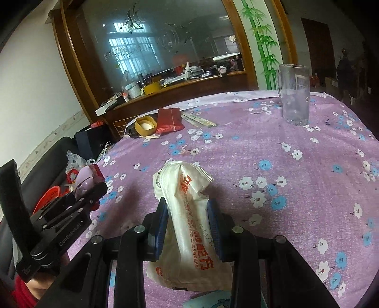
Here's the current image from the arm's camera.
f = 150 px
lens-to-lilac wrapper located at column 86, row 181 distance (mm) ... 165
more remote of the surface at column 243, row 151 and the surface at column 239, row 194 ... surface at column 243, row 151
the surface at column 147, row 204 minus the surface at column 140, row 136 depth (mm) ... -236
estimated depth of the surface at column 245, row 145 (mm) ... 285
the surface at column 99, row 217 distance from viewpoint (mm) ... 252
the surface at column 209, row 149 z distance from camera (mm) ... 310
